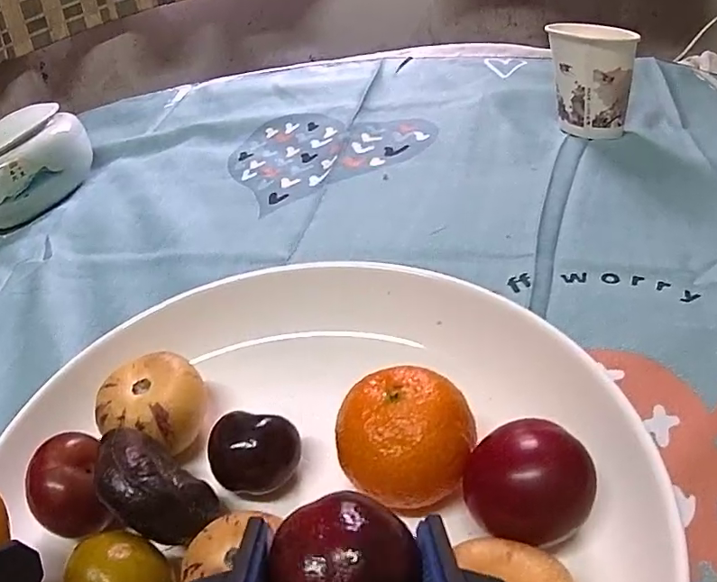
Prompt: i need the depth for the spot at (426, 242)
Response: 306 mm

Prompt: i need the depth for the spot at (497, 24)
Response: 948 mm

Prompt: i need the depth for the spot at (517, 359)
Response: 198 mm

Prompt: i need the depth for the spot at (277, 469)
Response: 180 mm

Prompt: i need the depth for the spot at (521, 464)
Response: 145 mm

